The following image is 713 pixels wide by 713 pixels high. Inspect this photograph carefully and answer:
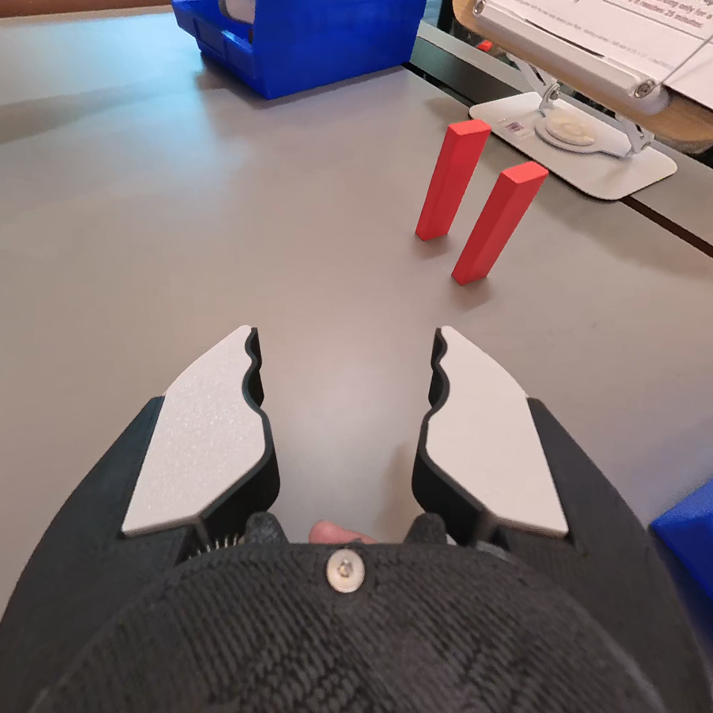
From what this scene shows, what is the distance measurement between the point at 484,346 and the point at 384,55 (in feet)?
1.608

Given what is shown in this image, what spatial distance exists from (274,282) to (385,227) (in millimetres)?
121

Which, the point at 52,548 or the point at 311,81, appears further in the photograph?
the point at 311,81

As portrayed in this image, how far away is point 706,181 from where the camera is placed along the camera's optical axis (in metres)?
0.393

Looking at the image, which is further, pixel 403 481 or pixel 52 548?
pixel 403 481

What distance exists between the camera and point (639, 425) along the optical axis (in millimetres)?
222

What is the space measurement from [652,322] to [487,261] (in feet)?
0.476

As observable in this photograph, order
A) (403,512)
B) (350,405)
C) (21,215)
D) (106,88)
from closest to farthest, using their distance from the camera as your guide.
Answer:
(403,512) → (350,405) → (21,215) → (106,88)

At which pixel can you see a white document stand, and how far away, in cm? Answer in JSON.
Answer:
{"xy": [577, 144], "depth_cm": 39.0}

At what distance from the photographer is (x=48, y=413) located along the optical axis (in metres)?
0.186

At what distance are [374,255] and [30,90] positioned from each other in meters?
0.471

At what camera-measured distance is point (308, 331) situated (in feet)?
0.766

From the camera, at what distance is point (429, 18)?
2882 mm

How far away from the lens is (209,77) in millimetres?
419

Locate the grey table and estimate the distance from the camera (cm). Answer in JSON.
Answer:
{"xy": [169, 231], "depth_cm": 26.9}

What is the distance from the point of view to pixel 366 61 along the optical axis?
1.472 ft

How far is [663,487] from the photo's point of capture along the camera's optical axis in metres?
0.203

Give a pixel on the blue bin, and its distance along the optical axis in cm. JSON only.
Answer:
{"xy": [336, 31], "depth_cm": 38.7}

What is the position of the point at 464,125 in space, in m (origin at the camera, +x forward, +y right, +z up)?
(0.223, 0.076, 0.163)

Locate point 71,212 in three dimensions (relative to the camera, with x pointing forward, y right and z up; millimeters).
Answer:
(269, -249, 126)
